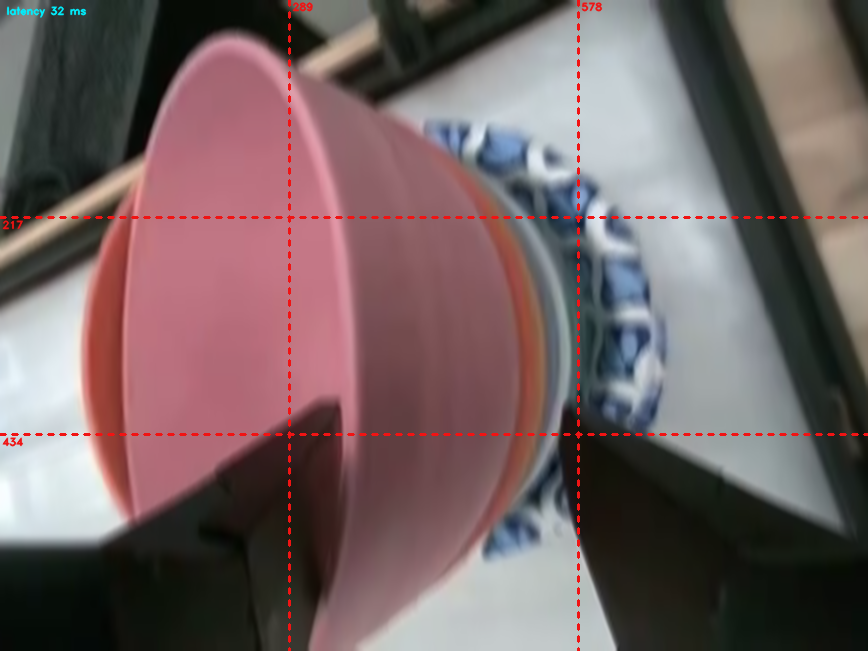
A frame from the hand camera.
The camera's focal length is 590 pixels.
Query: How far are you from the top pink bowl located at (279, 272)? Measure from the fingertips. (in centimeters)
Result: 11.1cm
